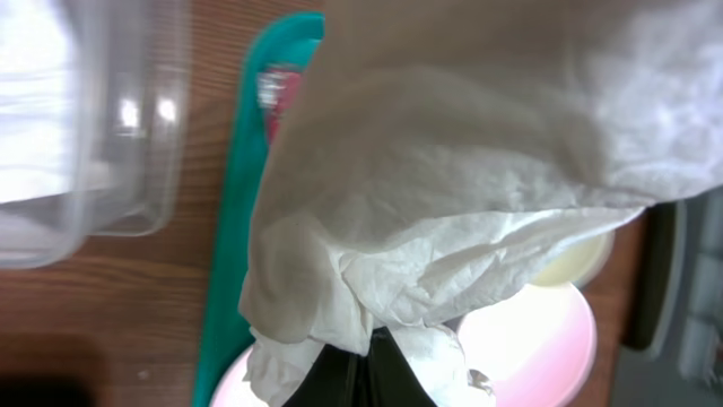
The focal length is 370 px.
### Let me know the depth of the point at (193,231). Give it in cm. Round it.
approximately 27 cm

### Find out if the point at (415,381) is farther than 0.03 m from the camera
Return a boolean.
true

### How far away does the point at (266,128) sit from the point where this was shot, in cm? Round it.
approximately 26 cm

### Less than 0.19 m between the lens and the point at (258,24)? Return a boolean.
false

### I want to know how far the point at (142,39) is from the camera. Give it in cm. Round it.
approximately 25 cm

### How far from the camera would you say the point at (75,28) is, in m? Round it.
approximately 0.24 m

